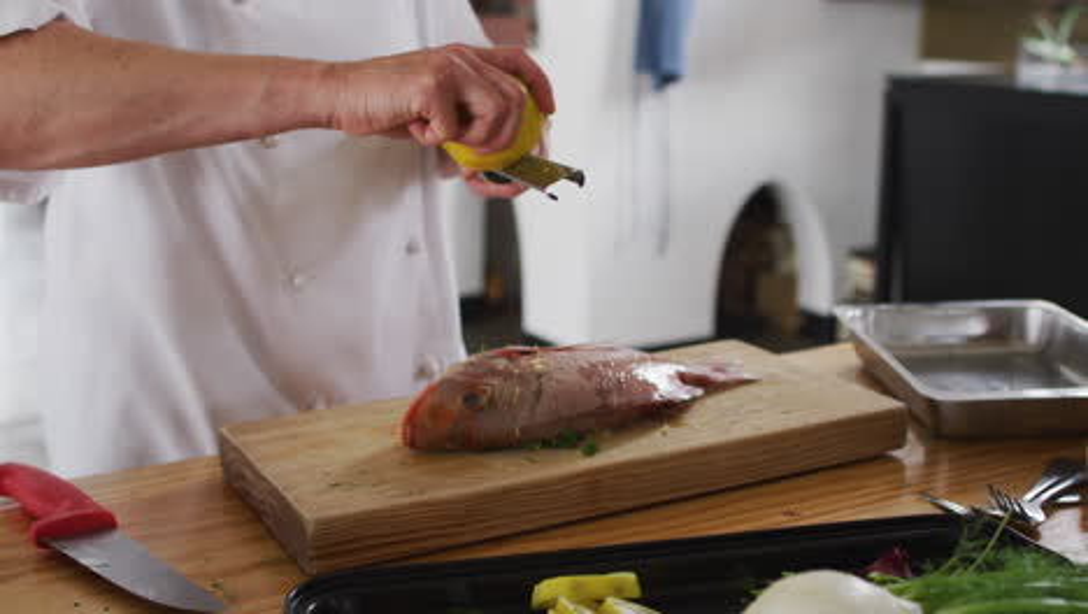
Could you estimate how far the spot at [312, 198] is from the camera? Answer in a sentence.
The distance from the camera to the spot at [312, 198] is 1.20 m.
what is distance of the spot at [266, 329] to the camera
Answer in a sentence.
The spot at [266, 329] lies at roughly 1.20 m from the camera.
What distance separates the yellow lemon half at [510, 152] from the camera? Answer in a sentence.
Relative to the camera, the yellow lemon half at [510, 152] sits at a depth of 1.03 m.
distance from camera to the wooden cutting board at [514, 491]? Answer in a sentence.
The wooden cutting board at [514, 491] has a depth from the camera of 0.95 m.
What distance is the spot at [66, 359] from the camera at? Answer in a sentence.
In camera coordinates, the spot at [66, 359] has a depth of 1.19 m.
